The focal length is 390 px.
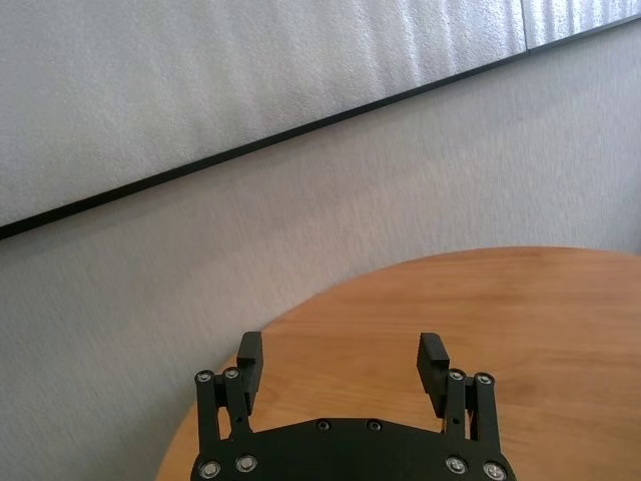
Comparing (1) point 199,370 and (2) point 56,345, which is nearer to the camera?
(2) point 56,345

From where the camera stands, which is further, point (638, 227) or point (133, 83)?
point (638, 227)

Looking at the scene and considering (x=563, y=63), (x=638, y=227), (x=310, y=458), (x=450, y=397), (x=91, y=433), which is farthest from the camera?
(x=638, y=227)

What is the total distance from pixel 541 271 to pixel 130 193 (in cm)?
50.1

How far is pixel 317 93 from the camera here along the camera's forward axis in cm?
54.2

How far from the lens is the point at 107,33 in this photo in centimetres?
39.9

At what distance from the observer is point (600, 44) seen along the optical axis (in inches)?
38.19

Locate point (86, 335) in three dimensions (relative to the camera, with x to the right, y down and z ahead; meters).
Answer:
(-0.266, 0.105, 0.452)

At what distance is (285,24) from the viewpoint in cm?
50.4

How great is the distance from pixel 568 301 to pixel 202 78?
1.585 feet

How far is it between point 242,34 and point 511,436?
0.502 m

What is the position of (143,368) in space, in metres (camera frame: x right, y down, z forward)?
(-0.217, 0.156, 0.493)

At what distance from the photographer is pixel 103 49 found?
39.8 centimetres

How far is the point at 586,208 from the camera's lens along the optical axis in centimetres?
105.6

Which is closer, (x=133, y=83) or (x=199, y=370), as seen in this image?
(x=133, y=83)

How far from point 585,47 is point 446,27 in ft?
1.714

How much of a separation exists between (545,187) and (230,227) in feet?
2.564

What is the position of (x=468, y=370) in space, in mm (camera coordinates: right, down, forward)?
(147, 121, 377)

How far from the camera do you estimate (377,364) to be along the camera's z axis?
1.388ft

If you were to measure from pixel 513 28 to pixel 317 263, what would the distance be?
1.977 feet

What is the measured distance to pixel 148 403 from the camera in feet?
1.648

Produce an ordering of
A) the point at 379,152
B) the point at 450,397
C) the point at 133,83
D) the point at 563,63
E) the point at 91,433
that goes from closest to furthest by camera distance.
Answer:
the point at 450,397 < the point at 133,83 < the point at 91,433 < the point at 379,152 < the point at 563,63

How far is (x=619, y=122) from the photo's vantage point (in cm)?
108.3
